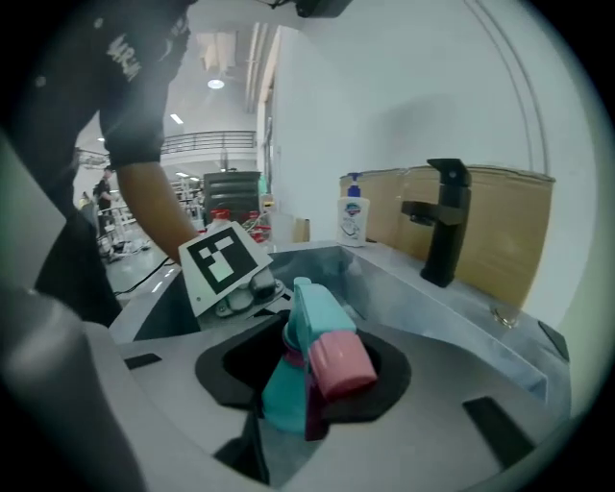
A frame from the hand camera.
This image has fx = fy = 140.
depth at the soap dispenser at (354, 218) ... 12.7 inches
camera distance pixel (313, 190) minus pixel (374, 143) ... 17.8 inches
lens-to-pixel (311, 195) distance ... 34.4 inches
which farther pixel (424, 234) or pixel (187, 167) ... Pixel (187, 167)
